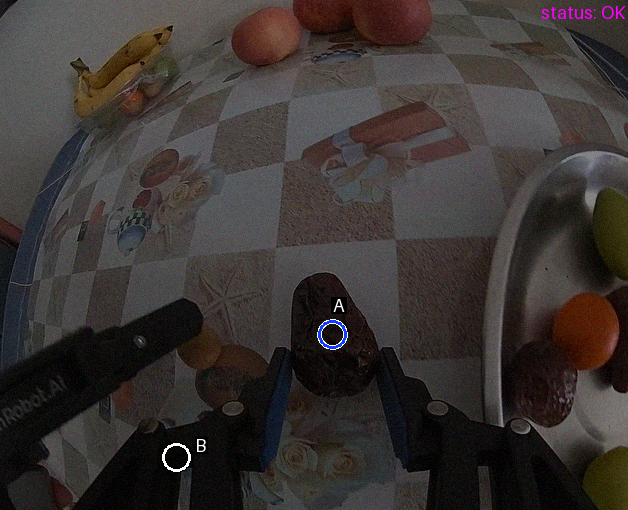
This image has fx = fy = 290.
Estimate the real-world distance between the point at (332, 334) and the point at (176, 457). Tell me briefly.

roughly 7.2 cm

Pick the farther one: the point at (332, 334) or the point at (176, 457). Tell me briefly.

The point at (332, 334).

